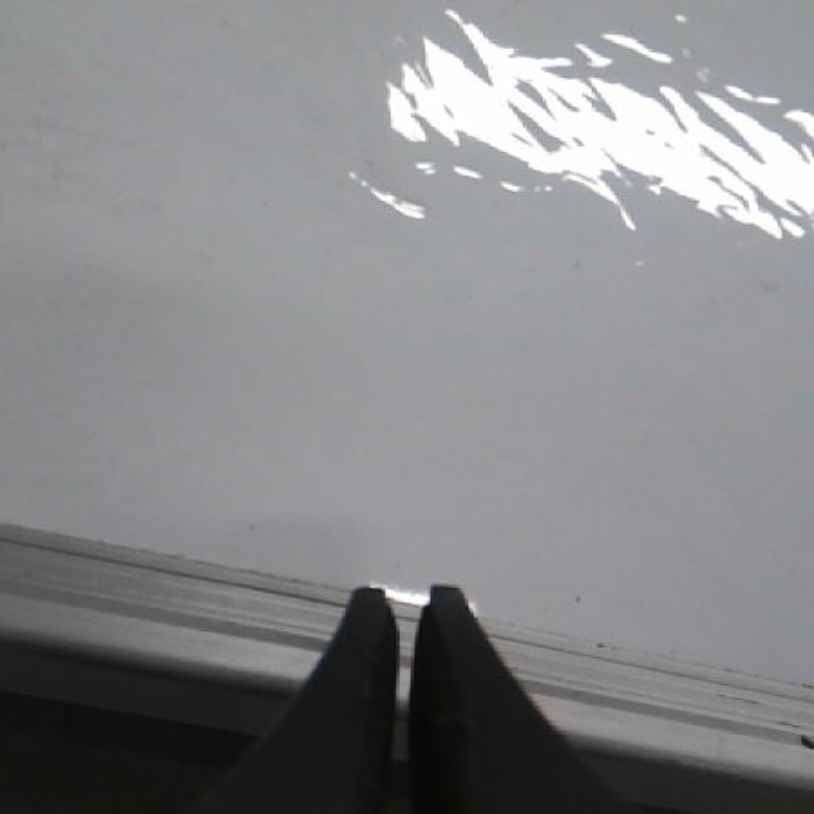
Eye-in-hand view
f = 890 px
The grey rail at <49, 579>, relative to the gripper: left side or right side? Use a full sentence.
Compared with the jaws, the grey rail at <49, 579> is off to the left.
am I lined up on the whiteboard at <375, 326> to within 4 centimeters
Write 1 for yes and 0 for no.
1
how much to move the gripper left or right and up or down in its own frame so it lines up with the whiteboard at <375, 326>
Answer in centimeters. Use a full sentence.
The sideways and vertical offset from the gripper's axis to the whiteboard at <375, 326> is 0.6 centimeters to the left and 2.2 centimeters up.
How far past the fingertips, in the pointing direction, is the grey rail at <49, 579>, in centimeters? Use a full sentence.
Along the tool axis, the grey rail at <49, 579> sits beyond the tool tip by 4.6 centimeters.
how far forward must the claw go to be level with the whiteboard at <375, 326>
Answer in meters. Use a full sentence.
The approach depth from the fingertips to the whiteboard at <375, 326> is about 0.077 meters.
